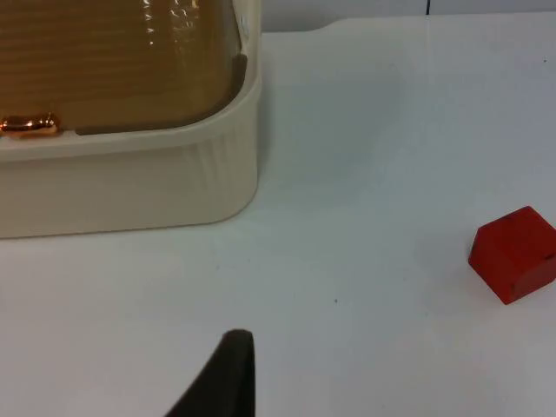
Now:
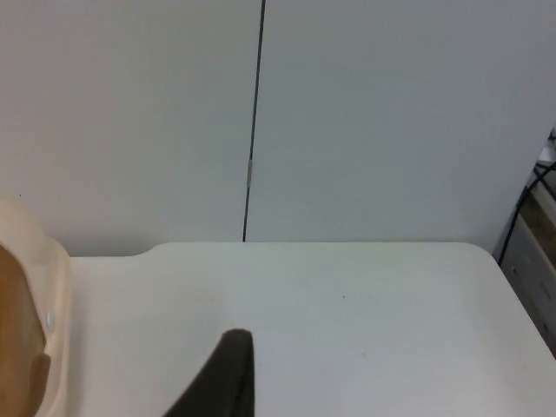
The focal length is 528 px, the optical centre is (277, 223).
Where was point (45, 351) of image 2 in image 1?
[242, 52]
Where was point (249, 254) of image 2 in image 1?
[435, 26]
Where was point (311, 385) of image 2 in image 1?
[503, 136]
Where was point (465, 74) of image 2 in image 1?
out of view
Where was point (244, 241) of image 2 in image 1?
[428, 14]
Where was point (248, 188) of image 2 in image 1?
out of view
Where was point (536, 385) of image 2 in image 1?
out of view
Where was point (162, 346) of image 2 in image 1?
[342, 102]
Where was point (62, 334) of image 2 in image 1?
[255, 41]
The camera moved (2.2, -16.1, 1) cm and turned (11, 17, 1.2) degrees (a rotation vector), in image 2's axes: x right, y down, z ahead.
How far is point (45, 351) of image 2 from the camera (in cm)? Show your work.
In image 1: (242, 52)
Lens distortion: small
Without the rotation = (242, 52) rotated by (-11, -17, -1.2) degrees = (79, 154)
Shift in y = 154 − 351 = -197 px
Pixels from centre = 154 − 223 = -69 px
Depth = (focal length × move down − pixels from centre × move ahead) / shift = (528 × (-16.1) − (-69) × 1) / (-197) = (-8500.8 − (-69)) / (-197) = -8431.8 / (-197) = 42.8 cm
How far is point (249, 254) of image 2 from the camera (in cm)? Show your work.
In image 1: (435, 26)
Lens distortion: small
Without the rotation = (435, 26) rotated by (-11, -17, -1.2) degrees = (267, 140)
Shift in y = 140 − 254 = -114 px
Pixels from centre = 140 − 223 = -83 px
Depth = (focal length × move down − pixels from centre × move ahead) / shift = (528 × (-16.1) − (-83) × 1) / (-114) = (-8500.8 − (-83)) / (-114) = -8417.8 / (-114) = 73.8 cm
